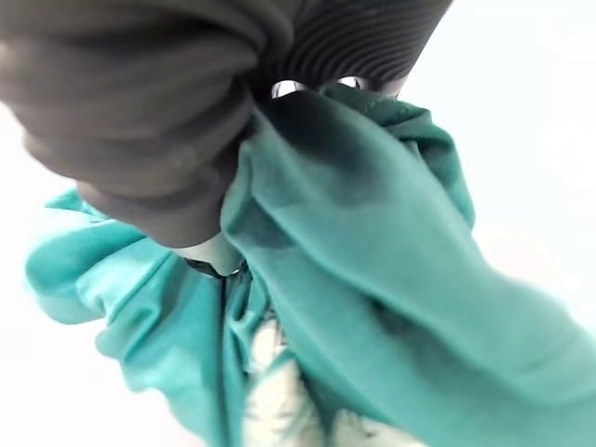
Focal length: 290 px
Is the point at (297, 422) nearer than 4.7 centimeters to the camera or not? no
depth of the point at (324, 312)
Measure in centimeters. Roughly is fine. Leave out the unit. 7
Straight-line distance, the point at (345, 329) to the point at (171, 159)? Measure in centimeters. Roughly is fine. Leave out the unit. 5
